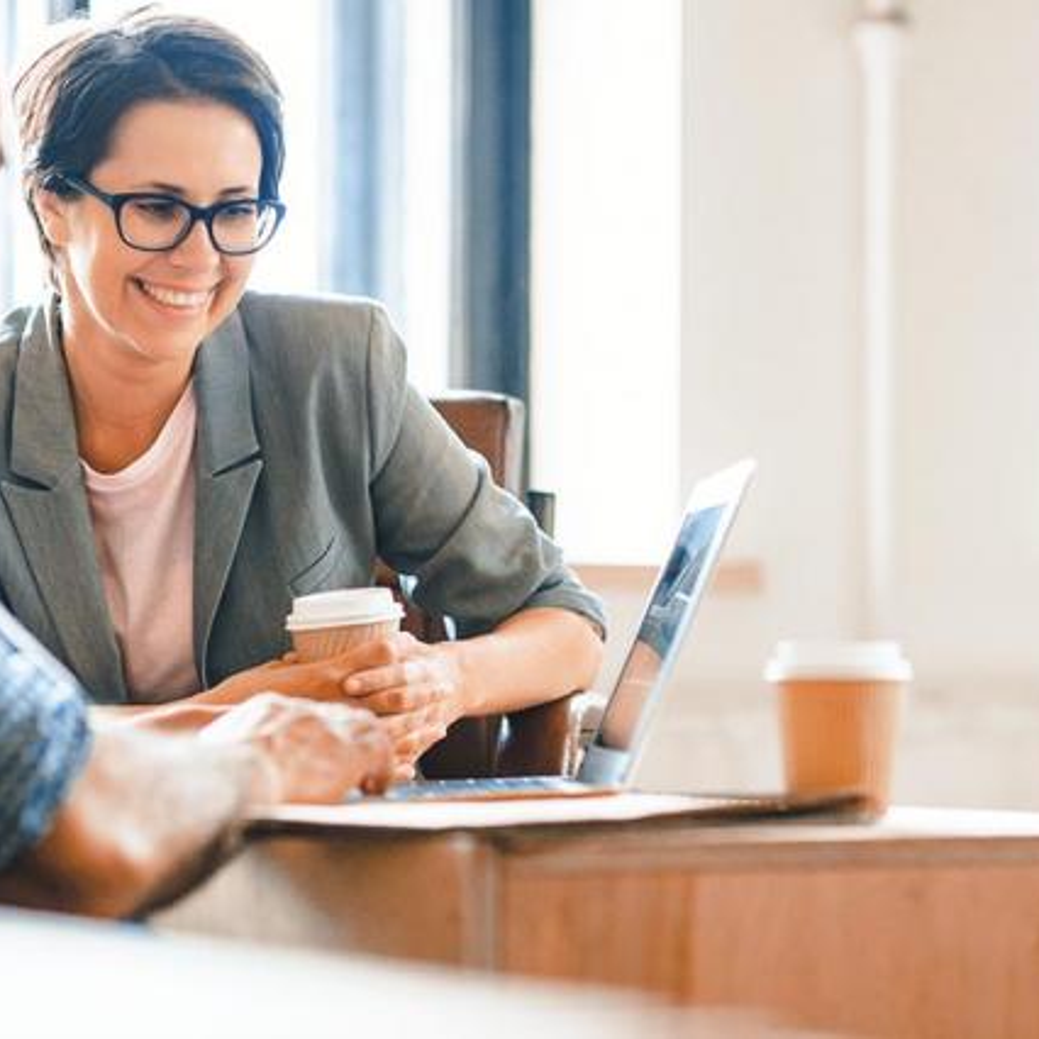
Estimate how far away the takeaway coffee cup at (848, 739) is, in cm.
160.5
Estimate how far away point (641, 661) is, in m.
1.859
